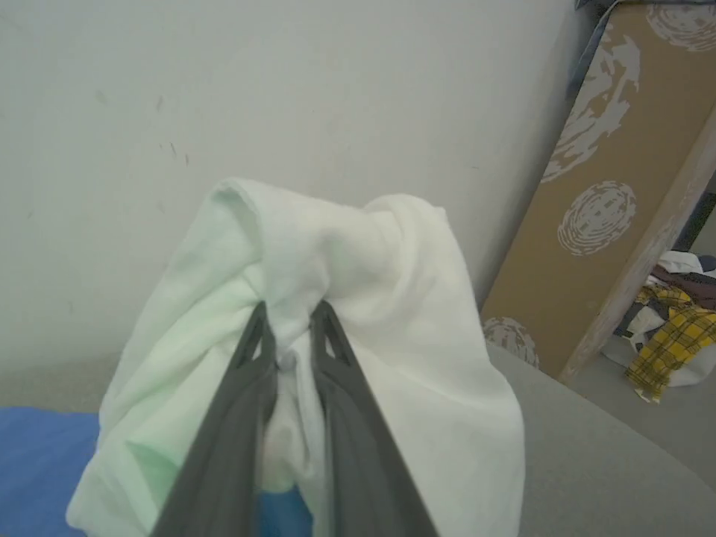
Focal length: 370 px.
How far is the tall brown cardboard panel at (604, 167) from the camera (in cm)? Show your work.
Actual size ≈ 35.1 cm
Edges: (554, 147), (696, 205)
Apparent size = √((696 - 554)² + (205 - 147)²) = 153 px
Distance from the camera = focal length × actual size / apparent size = 370 × 35.1 / 153 = 84.9 cm
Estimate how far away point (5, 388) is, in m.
0.330
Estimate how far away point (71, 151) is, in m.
0.399
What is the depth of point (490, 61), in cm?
69.9
